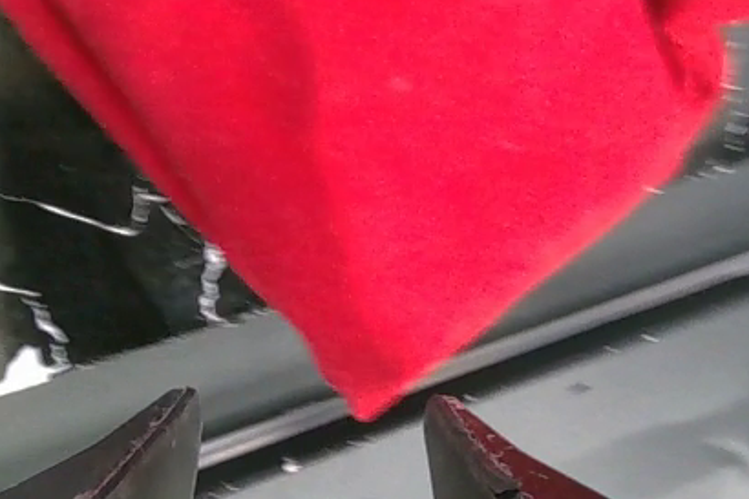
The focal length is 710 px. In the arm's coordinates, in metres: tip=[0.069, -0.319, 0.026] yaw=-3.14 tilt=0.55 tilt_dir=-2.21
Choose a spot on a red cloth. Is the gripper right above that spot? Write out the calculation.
Red cloth: pixel (400, 90)
Spot straight below the gripper: (280, 371)
Gap right in the image ~ 0.017 m
Gap up in the image ~ 0.065 m
Image right, in the arm's axes = (cos(yaw), sin(yaw)) = (cos(-3.14), sin(-3.14)) = (-1.000, -0.002)
Image up, in the arm's axes = (-sin(yaw), cos(yaw)) = (0.002, -1.000)
Move = gap right * image right + gap up * image up = 0.017 * (-1.000, -0.002) + 0.065 * (0.002, -1.000) = (-0.017, -0.065) m
Target = tip + move = (0.069, -0.319) + (-0.017, -0.065) = (0.052, -0.384) m
Distance to move = sqrt((-0.017)**2 + (-0.065)**2) = 0.067 m
Lined up (within 0.02 m)? 0.067 >= 0.02, so no
